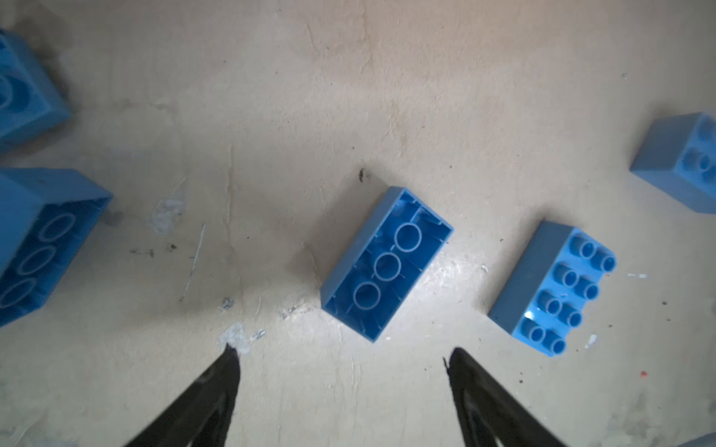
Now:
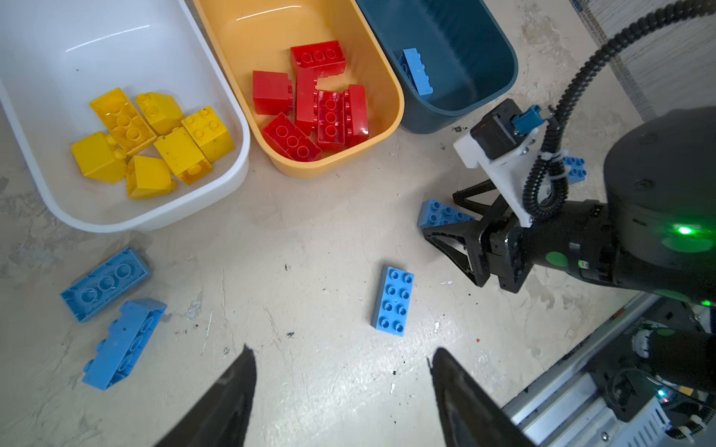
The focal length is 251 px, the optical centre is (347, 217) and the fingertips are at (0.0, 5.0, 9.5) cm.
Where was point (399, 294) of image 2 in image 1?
[579, 286]
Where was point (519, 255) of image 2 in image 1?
out of view
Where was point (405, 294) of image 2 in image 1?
[590, 290]
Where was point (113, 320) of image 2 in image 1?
out of view
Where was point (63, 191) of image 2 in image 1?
out of view
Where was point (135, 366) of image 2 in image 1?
[54, 293]
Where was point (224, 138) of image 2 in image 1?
out of view
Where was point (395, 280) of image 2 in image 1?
[578, 259]
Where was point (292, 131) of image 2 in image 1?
out of view
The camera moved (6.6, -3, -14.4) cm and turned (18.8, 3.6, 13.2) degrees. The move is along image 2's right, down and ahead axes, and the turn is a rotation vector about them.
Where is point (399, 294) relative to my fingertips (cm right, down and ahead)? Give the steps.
Same point in image 1: (579, 286)
Lens distortion: small
Without the rotation = (579, 286) rotated by (-18.8, -3.6, -13.2) degrees = (595, 318)
Shift in x = 595 - 399 = 196 px
Pixels from centre = 595 - 347 = 248 px
Depth = (focal length · move right - pixels from centre · move ahead) / shift = (251 · 6.6 - 248 · (-14.4)) / 196 = (1656.6 - (-3571.2)) / 196 = 5227.8 / 196 = 26.7 cm
Right of the camera ≈ 5.6 cm
Down from the camera ≈ 7.7 cm
Offset = (right, down, depth) - fingertips = (5.6, 7.7, 26.7) - (0.0, 5.0, 9.5) = (5.6, 2.7, 17.2) cm
Between the fingers? no
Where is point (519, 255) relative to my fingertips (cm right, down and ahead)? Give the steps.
Same point in image 1: out of view, so can't triangulate
Estimated depth ≈ 22.0 cm
Right of the camera ≈ 15.2 cm
Down from the camera ≈ 3.2 cm
Offset = (right, down, depth) - fingertips = (15.2, 3.2, 22.0) - (0.0, 5.0, 9.5) = (15.2, -1.8, 12.5) cm
Between the fingers? no
